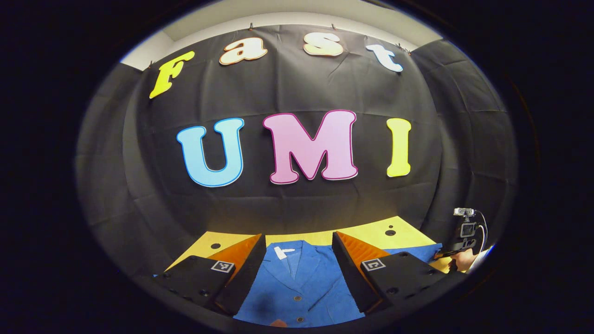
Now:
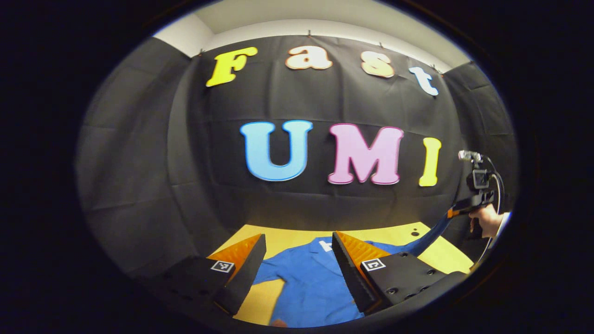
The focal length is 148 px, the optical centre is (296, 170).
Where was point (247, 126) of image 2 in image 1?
[182, 133]
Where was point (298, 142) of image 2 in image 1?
[231, 142]
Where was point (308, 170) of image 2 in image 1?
[247, 172]
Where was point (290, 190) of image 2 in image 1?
[234, 195]
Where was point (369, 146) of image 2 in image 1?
[313, 136]
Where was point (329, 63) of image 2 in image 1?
[264, 51]
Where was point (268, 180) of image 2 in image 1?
[210, 186]
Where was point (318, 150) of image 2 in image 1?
[255, 149]
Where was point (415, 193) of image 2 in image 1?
[384, 185]
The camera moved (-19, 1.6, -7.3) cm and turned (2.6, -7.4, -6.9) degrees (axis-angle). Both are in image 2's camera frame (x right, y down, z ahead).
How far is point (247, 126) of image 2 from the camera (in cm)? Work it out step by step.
Same point in image 1: (182, 133)
Lens distortion: too large to triangulate
Estimated depth ≈ 67.9 cm
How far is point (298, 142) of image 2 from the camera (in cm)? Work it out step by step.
Same point in image 1: (231, 142)
Lens distortion: too large to triangulate
Estimated depth ≈ 67.3 cm
